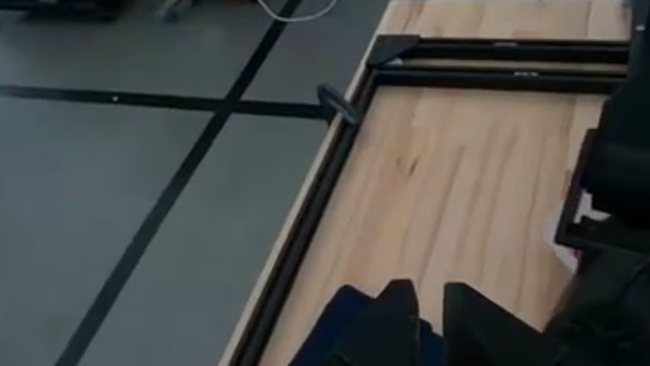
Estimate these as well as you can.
In this picture, how far from the camera is the surface at column 186, row 213? Answer: 197 centimeters
In this picture, how far from the camera is the surface at column 182, row 181? Answer: 209 centimeters
In this picture, how far from the camera is the surface at column 225, row 305? Answer: 167 centimeters
In this picture, how far from the camera is the surface at column 288, row 193? Answer: 190 centimeters
In this picture, how far from the camera is the surface at column 16, row 131? Answer: 259 centimeters
In this picture, how far from the camera is the surface at column 43, row 152? Answer: 244 centimeters
What's the length of the vector from the surface at column 186, row 213 to the surface at column 106, row 149? Answer: 58 centimeters
